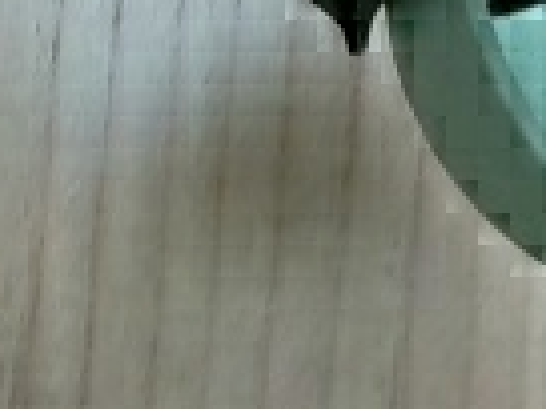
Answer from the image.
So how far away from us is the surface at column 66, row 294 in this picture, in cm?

Somewhere near 37.1 centimetres.

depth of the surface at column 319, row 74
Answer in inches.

Depth: 15.4 inches.

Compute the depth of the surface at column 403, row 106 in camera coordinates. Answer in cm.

Maybe 39.6 centimetres.

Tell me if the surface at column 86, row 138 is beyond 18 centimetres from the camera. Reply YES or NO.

YES

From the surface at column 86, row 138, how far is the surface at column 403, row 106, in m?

About 0.100 metres apart.

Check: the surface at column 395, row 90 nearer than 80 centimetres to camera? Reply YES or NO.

YES

